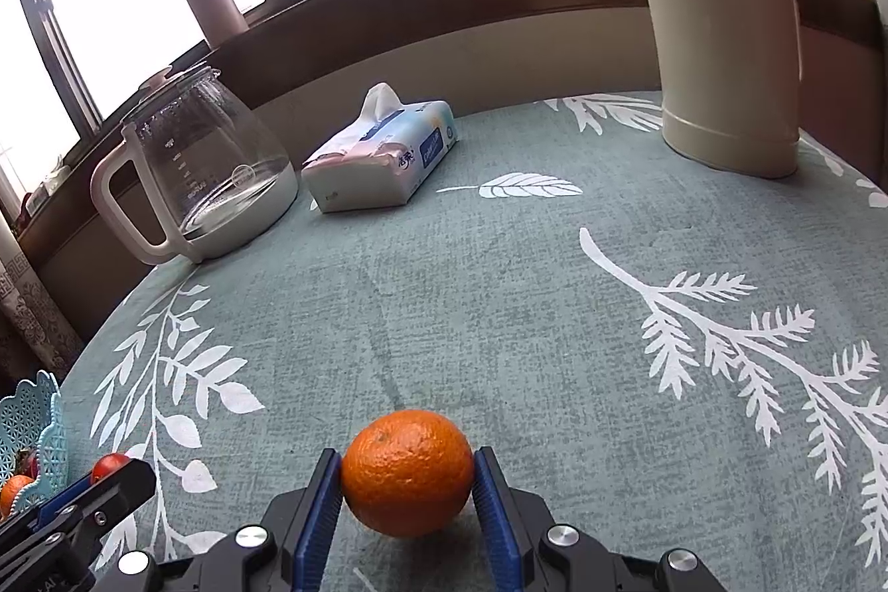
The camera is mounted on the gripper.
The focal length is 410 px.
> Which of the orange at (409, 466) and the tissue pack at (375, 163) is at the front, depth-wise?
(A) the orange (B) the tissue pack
A
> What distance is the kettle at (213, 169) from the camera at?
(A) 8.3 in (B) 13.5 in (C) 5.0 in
B
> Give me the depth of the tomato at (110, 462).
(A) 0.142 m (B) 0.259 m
A
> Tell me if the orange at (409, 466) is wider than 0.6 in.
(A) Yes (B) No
A
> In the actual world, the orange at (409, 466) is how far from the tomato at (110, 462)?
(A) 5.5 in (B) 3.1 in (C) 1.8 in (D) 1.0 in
A
